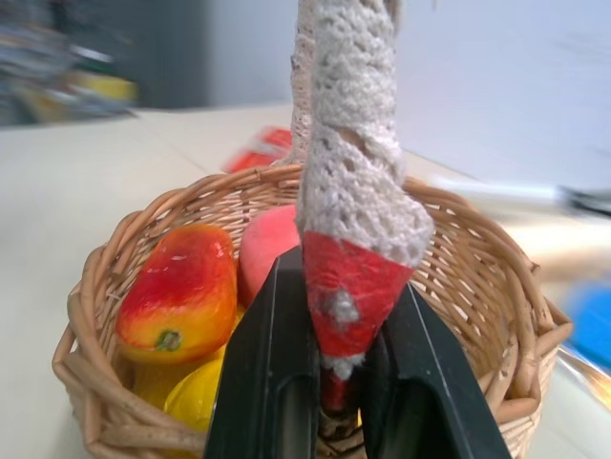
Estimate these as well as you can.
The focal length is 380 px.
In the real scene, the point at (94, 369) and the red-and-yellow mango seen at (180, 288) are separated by six centimetres, point to point.
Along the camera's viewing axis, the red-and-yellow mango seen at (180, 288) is sixteen centimetres out.
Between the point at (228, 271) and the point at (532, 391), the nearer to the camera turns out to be the point at (532, 391).
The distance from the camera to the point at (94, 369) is ten centimetres.
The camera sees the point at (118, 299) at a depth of eighteen centimetres.
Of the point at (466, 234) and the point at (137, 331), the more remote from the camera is the point at (466, 234).
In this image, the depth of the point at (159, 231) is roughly twenty centimetres.
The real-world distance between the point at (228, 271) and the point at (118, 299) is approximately five centimetres.
